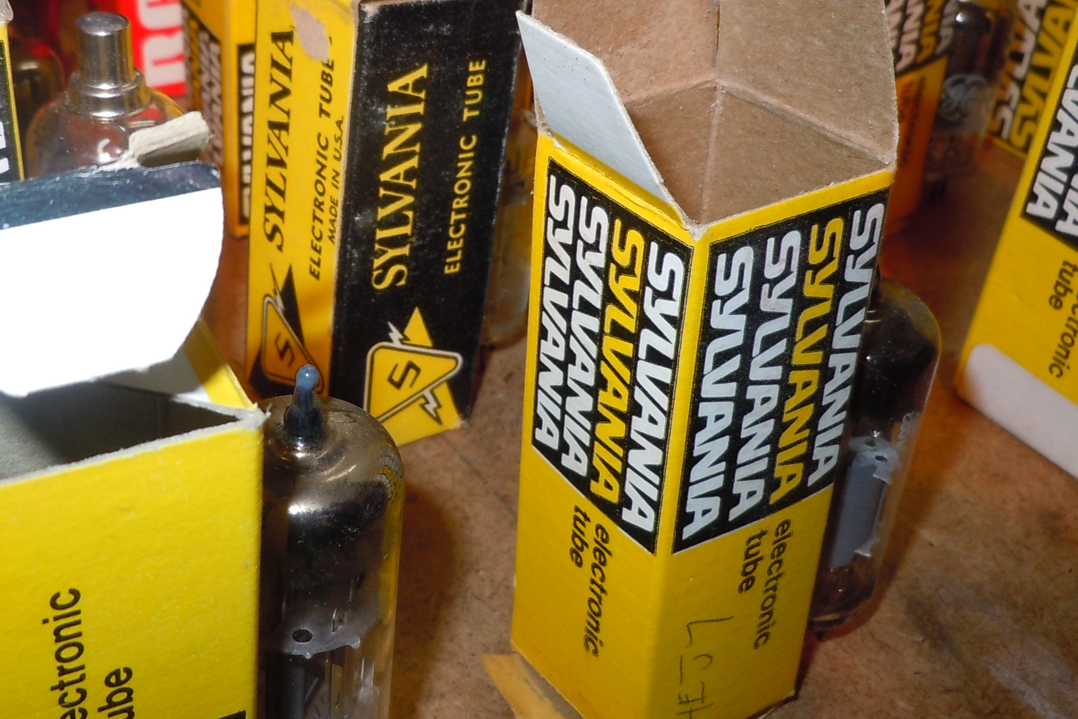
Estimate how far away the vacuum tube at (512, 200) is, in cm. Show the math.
Endpoints: (524, 58), (488, 346)
Real size ≈ 4.8 cm
Apparent size = √((524 − 488)² + (346 − 58)²) = 290 px
Focal length ≈ 1360 px
Depth = focal length × real size ÷ apparent size = 1360 × 4.8 ÷ 290 = 22.5 cm
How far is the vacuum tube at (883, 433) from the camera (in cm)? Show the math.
Endpoints: (910, 292), (847, 621)
Real size ≈ 4.4 cm
Apparent size = √((910 − 847)² + (621 − 292)²) = 335 px
Depth = focal length × real size ÷ apparent size = 1360 × 4.4 ÷ 335 = 17.9 cm
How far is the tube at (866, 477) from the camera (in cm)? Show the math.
Endpoints: (904, 286), (835, 627)
Real size ≈ 4.5 cm
Apparent size = √((904 − 835)² + (627 − 286)²) = 348 px
Depth = focal length × real size ÷ apparent size = 1360 × 4.5 ÷ 348 = 17.6 cm
